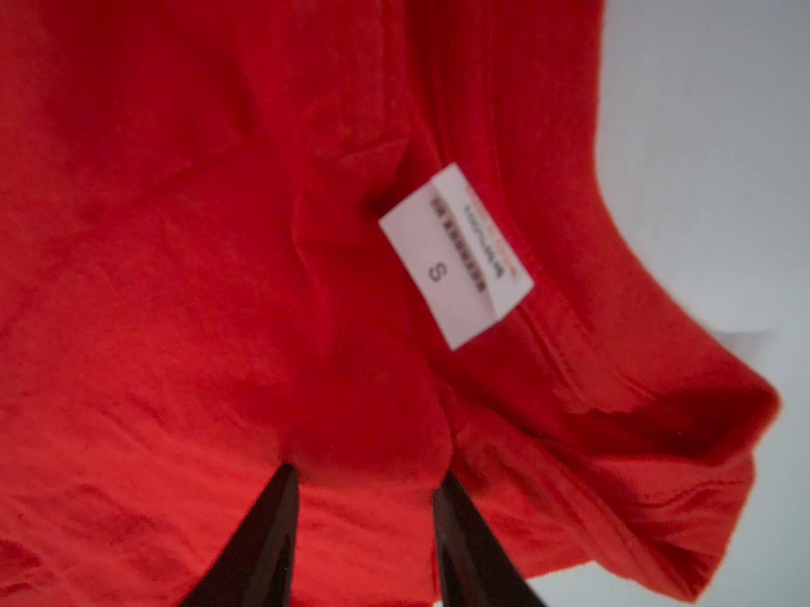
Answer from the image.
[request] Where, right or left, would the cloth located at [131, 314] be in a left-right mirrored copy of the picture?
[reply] Right.
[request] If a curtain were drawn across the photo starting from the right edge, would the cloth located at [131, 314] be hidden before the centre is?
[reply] No.
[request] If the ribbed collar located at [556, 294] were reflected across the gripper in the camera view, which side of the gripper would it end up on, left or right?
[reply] Left.
